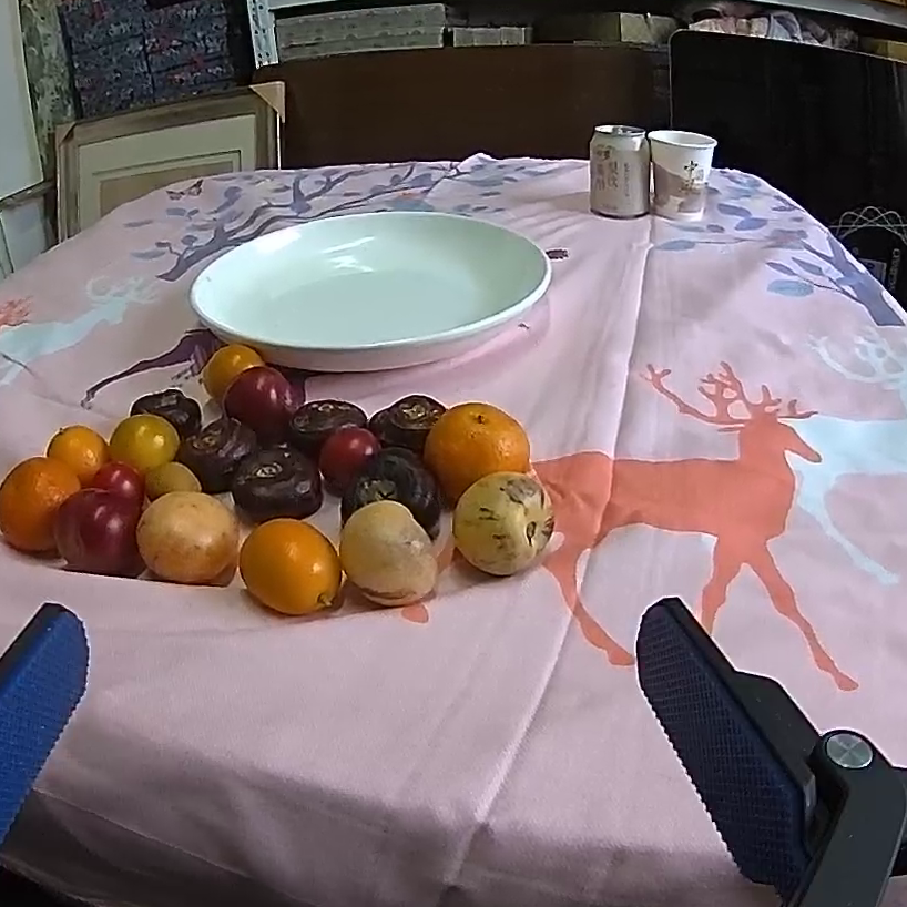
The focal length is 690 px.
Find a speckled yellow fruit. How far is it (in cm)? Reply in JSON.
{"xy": [506, 512], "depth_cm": 25.1}
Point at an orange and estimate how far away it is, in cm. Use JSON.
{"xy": [475, 442], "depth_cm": 29.0}
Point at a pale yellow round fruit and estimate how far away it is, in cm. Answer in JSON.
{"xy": [389, 558], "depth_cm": 24.4}
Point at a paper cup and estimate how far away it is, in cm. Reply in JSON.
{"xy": [679, 152], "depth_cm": 58.5}
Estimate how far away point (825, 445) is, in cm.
29.9
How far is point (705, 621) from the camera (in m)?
0.225
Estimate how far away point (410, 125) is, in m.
1.407
